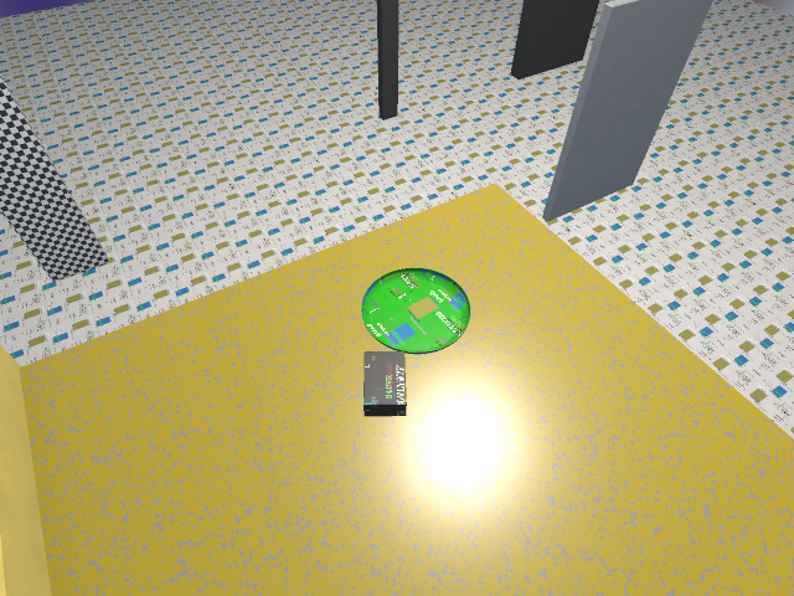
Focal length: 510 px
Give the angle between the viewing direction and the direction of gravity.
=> 41 degrees
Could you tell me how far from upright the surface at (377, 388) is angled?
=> 90 degrees
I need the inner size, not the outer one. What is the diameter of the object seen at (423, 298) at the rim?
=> 0.222 meters
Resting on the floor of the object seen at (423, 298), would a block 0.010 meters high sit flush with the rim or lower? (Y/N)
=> Y
